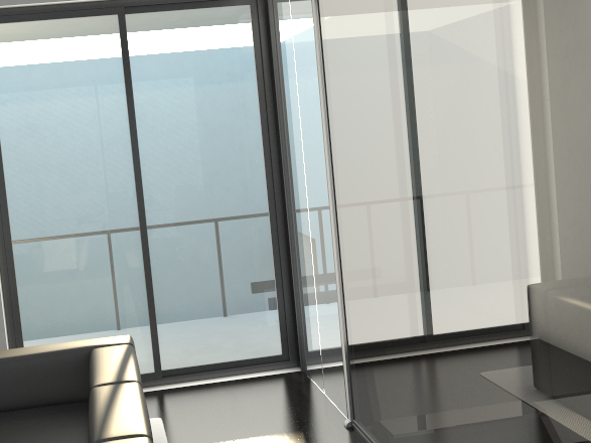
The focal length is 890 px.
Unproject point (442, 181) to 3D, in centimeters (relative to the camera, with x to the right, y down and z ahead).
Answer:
(55, -15, 343)

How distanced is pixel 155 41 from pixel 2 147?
127cm

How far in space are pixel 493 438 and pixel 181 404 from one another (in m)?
2.97

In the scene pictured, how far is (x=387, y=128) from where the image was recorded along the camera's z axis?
13.1 feet

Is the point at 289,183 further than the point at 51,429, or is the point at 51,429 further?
the point at 289,183

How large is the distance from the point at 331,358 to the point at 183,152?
1787 millimetres

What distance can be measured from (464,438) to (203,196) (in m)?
3.18

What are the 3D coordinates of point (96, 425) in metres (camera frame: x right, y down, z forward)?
(-0.78, 0.79, 3.45)

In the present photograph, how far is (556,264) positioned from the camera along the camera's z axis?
8.75 ft

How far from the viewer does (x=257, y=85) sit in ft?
20.6

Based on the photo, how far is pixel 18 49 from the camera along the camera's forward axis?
5853 millimetres

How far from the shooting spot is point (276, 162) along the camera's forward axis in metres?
6.32

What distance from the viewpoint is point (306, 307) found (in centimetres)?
604

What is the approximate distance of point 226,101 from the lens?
623 centimetres

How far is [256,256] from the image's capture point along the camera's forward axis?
638cm

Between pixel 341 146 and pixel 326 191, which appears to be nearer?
pixel 341 146

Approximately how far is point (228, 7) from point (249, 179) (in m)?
1.21

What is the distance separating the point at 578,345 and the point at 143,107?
4117 mm

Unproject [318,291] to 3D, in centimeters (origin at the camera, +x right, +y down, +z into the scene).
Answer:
(14, 44, 565)

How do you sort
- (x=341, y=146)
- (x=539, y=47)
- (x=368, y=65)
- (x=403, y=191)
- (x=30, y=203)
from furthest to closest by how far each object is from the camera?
(x=30, y=203) → (x=341, y=146) → (x=368, y=65) → (x=403, y=191) → (x=539, y=47)

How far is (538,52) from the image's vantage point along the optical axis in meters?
2.62

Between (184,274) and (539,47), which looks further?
(184,274)

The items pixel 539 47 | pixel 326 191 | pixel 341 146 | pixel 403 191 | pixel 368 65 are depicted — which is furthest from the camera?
pixel 326 191
